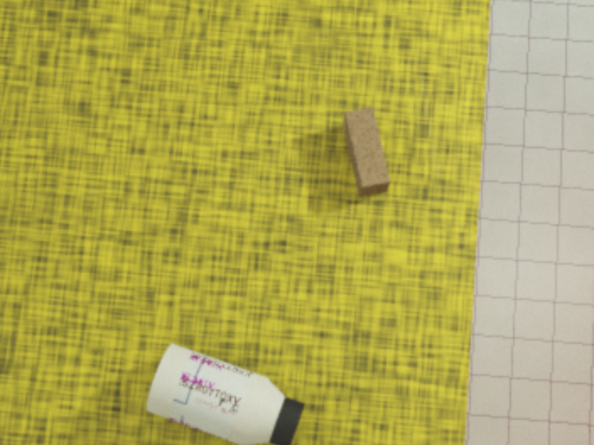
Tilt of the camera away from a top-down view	12 degrees
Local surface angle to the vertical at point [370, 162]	90 degrees
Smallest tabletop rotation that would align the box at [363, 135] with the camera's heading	10 degrees
